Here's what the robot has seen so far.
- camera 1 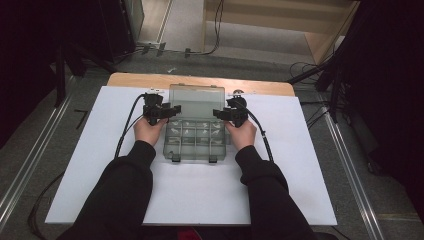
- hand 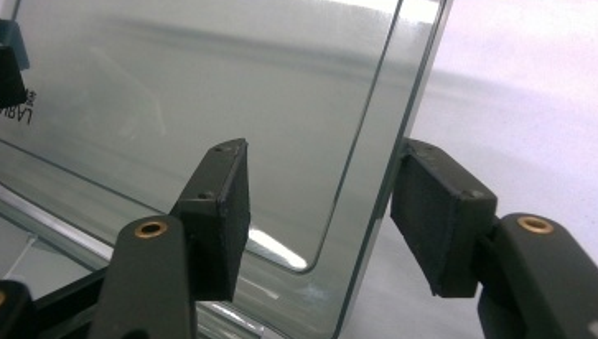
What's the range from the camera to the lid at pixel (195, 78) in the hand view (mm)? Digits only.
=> 188
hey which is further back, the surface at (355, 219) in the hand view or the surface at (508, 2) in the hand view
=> surface at (508, 2) in the hand view
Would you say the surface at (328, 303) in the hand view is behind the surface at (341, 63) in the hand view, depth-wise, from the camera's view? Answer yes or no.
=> No.
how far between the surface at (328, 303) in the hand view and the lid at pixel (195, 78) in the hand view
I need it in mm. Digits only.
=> 135
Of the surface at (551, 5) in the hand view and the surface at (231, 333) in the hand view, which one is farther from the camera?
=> surface at (551, 5) in the hand view
